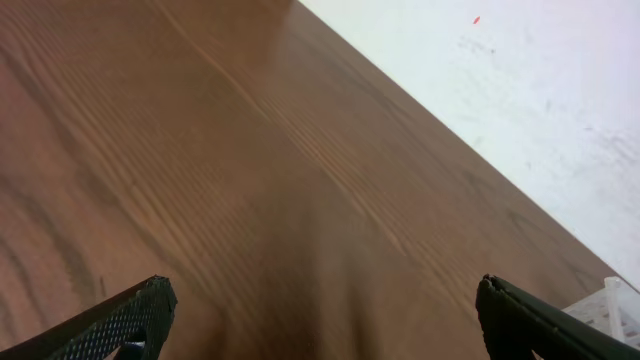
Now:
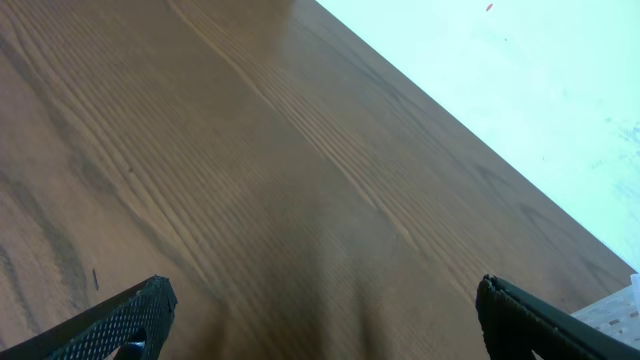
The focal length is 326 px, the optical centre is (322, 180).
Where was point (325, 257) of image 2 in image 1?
[317, 263]
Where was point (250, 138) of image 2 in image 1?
[246, 150]
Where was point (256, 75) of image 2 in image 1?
[252, 88]
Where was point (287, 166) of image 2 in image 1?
[281, 176]
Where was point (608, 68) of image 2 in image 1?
[588, 80]
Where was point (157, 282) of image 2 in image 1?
on the gripper
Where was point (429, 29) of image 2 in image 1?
[419, 40]
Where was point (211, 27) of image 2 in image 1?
[208, 41]
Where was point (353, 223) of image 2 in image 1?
[344, 230]
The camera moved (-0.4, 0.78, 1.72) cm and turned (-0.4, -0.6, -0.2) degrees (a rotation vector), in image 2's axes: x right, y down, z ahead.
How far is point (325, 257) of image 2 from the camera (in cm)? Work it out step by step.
Match in image 1: (317, 263)
Lens distortion: small
Corrected for the turn = (317, 263) rotated by (0.4, 0.6, 0.2) degrees = (320, 261)
Shift in x = 320 - 325 = -5 px, too small to triangulate
Depth by eye ≈ 27.4 cm
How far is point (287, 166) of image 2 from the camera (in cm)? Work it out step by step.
Match in image 1: (281, 176)
Lens distortion: small
Corrected for the turn = (281, 176) rotated by (0.4, 0.6, 0.2) degrees = (284, 174)
Shift in y = 174 - 166 = 8 px, too small to triangulate
Depth by eye ≈ 32.3 cm
